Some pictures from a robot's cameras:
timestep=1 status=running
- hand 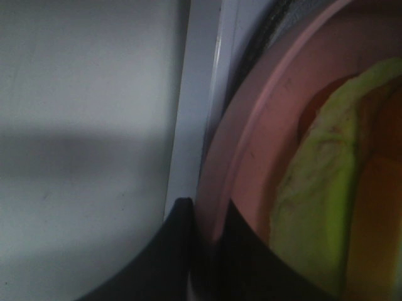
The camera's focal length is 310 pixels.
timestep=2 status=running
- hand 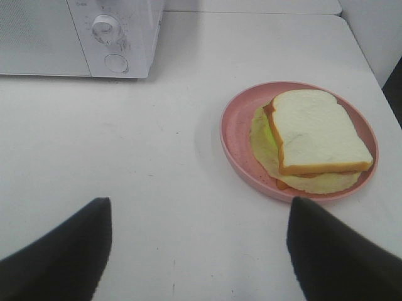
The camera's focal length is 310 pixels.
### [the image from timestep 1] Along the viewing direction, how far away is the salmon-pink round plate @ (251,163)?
I'd say 0.129 m.

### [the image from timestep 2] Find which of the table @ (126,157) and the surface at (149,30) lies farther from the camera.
The surface at (149,30) is further away.

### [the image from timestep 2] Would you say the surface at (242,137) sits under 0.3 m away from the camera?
no

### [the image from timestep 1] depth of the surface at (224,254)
About 0.083 m from the camera.

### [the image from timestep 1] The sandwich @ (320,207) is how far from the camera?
0.131 m.

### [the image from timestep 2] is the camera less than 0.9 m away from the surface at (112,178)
yes

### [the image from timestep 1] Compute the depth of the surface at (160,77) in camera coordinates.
I'd estimate 0.161 m.

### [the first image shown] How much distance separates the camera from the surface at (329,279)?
It's roughly 0.129 m from the lens.

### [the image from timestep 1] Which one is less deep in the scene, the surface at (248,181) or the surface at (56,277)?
It's the surface at (248,181).

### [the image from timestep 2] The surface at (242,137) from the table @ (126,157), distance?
0.165 m

